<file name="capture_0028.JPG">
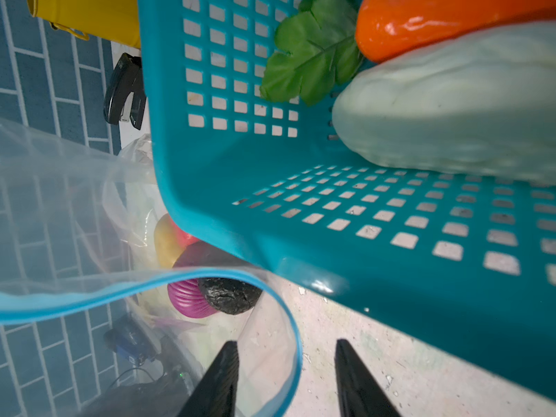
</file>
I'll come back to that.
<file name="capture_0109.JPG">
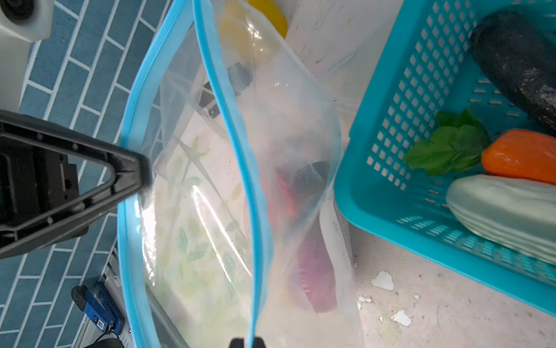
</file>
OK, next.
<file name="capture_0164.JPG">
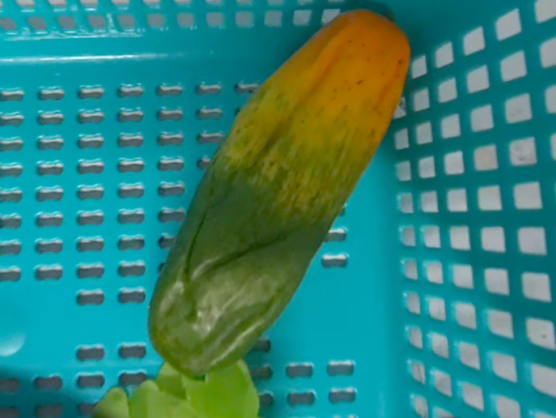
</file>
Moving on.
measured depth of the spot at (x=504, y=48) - 148 mm
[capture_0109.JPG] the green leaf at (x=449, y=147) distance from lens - 265 mm
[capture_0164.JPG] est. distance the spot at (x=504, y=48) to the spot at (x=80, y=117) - 149 mm
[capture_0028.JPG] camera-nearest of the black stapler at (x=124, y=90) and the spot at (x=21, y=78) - the black stapler at (x=124, y=90)
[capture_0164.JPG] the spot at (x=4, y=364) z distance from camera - 199 mm
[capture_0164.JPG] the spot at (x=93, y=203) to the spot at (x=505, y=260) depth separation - 47 mm
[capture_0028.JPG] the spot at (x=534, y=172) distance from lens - 83 mm
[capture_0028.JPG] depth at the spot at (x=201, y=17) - 128 mm
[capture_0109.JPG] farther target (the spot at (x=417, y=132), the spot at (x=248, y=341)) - the spot at (x=417, y=132)
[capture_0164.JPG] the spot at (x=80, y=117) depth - 206 mm
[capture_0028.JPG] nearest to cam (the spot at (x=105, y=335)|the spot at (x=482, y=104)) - the spot at (x=482, y=104)
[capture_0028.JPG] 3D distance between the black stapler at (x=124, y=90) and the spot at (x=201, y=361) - 409 mm
